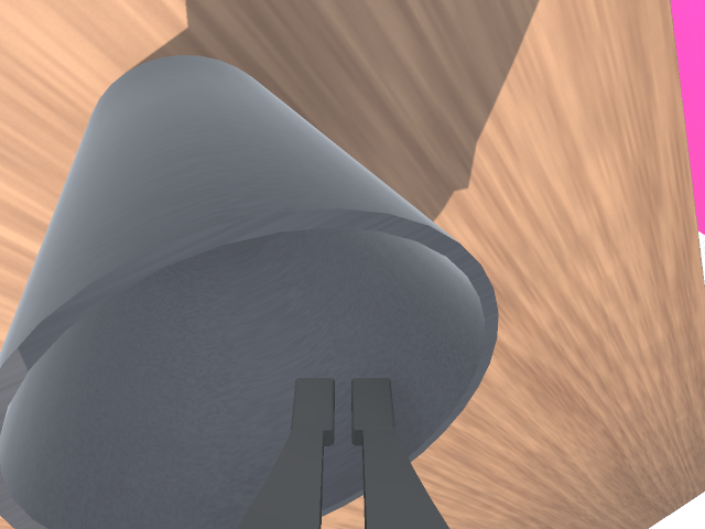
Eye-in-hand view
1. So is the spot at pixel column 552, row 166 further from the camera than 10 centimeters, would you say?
Yes.
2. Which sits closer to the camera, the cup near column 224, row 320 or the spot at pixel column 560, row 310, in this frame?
The cup near column 224, row 320.
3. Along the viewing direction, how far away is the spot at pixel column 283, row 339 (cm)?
14.9 centimeters.
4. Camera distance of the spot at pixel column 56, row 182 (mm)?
155 millimeters.
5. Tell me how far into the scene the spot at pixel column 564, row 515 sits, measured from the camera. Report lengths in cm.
63.4 centimeters.
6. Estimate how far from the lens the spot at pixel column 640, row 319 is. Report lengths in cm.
36.7 centimeters.
